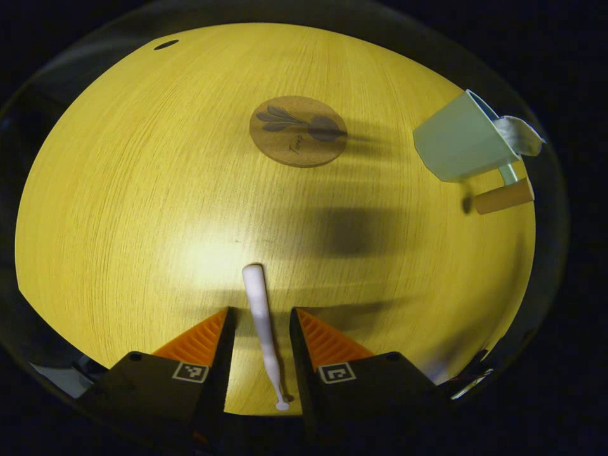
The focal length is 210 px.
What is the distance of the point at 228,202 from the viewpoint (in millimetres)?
149

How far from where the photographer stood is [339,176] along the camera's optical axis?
0.168m

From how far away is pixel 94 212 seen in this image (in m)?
0.119

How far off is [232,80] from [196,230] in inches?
7.48

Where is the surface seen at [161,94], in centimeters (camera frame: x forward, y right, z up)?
(14.0, -15.0, 18.2)

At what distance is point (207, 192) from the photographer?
14.6 centimetres

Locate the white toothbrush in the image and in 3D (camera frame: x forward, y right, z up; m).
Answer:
[261, 326], at (0.134, -0.029, -0.085)

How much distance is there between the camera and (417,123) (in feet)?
0.633

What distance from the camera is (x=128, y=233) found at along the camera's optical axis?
128mm

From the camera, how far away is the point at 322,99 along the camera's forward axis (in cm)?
17.2

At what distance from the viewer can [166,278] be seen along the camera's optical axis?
13.4cm

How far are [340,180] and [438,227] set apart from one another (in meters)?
0.129

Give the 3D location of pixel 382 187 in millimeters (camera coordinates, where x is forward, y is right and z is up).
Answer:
(176, 75, 42)

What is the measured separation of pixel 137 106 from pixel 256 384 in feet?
1.220

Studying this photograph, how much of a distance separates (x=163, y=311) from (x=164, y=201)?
110 millimetres
